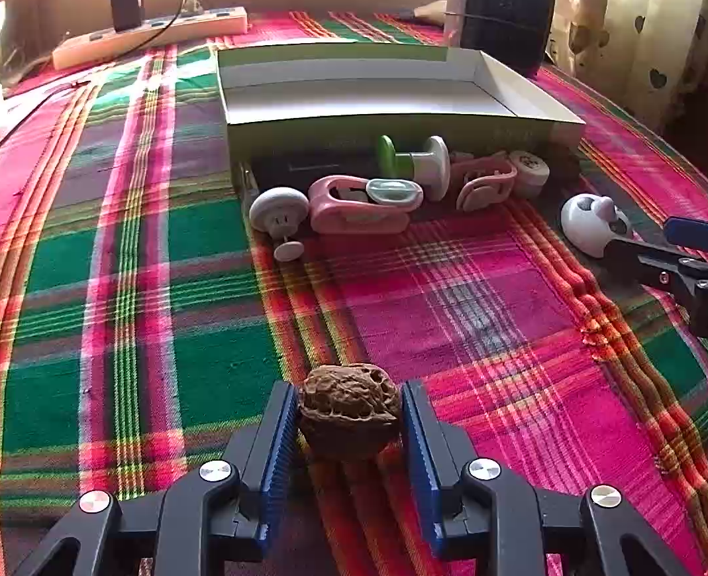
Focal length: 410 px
what depth is pixel <559, 143> at
Tell me briefly.

24.3 cm.

Would you say pixel <591, 411> or pixel <280, 441> is farther from the camera? Answer in a sentence.

Pixel <591, 411> is deeper.

Compute the norm of the vector from pixel <322, 297> to pixel <612, 399>. Answer in a sentence.

I'd say 12.6 cm.

Work out how far pixel <612, 399> is from the camera's viewpoint. Tell me briefly.

Somewhere near 13.8 cm.

Between pixel <636, 42> and pixel <322, 297>, what's closest to the camera? Tell me briefly.

Pixel <322, 297>, by the look of it.

What's the depth to pixel <42, 285>? Tell me briefly.

Around 14.7 cm.

